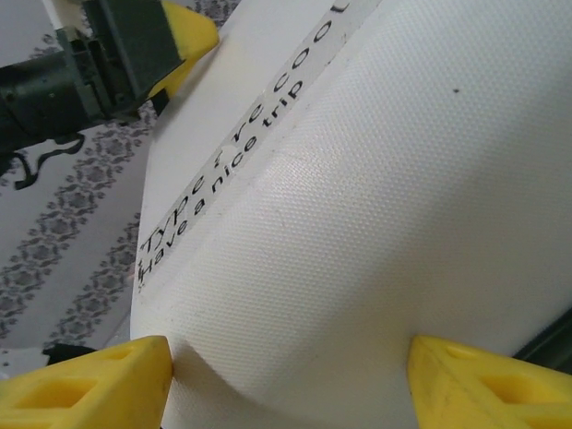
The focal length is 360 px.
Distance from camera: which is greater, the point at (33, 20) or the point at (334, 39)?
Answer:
The point at (33, 20).
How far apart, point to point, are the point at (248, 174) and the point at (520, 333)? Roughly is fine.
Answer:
About 8 centimetres.
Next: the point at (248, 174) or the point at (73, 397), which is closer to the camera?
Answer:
The point at (73, 397).
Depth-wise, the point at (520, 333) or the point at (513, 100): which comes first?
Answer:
The point at (513, 100).
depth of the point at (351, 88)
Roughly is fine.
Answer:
About 8 centimetres.
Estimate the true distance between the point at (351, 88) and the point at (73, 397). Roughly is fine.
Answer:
About 9 centimetres.
